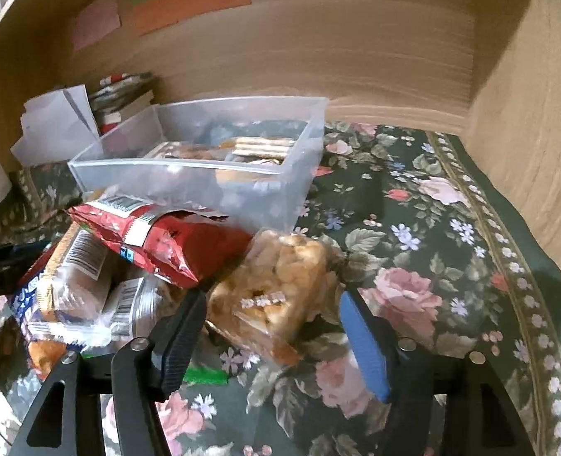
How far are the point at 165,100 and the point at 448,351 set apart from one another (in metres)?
0.50

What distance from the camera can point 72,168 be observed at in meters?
0.21

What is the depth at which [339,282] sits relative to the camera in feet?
0.54

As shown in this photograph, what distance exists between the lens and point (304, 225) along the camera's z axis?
0.21 meters

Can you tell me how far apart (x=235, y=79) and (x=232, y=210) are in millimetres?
268

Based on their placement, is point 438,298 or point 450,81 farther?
point 450,81

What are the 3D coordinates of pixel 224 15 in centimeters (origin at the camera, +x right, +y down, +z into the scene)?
(-7.6, -30.3, 26.5)

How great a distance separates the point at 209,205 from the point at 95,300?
0.11 m

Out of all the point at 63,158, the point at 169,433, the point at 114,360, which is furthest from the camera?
the point at 63,158

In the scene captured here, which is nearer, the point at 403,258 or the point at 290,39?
the point at 403,258

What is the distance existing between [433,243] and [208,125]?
0.29 meters

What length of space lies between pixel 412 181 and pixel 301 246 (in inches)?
6.62

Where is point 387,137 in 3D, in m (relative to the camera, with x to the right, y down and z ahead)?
(0.144, -0.121, 0.309)

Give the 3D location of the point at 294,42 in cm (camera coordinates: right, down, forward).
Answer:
(2.2, -25.4, 28.4)

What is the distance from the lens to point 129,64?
32.9 centimetres

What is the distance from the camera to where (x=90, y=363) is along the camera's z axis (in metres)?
0.06

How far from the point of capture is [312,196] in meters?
0.24

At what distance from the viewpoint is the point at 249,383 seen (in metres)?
0.11

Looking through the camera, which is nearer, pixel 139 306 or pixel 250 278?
pixel 139 306

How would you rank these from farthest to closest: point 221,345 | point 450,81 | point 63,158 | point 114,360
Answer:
point 63,158
point 450,81
point 221,345
point 114,360

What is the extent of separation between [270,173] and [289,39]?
0.27 m

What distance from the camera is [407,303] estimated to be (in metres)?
0.14

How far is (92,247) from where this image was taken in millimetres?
114
